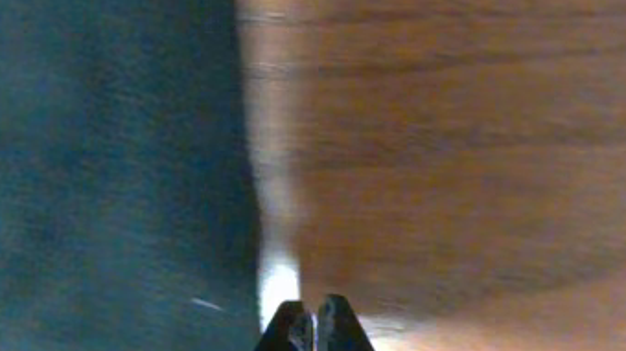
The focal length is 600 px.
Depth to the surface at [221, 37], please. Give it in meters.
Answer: approximately 0.09 meters
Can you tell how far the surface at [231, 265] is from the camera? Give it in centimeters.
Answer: approximately 11 centimeters
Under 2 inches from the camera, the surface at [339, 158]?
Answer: no
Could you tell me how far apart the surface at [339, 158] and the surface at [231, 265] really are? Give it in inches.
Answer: approximately 1 inch
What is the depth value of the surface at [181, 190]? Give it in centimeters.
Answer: approximately 10 centimeters
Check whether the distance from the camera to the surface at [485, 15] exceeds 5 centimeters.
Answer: yes
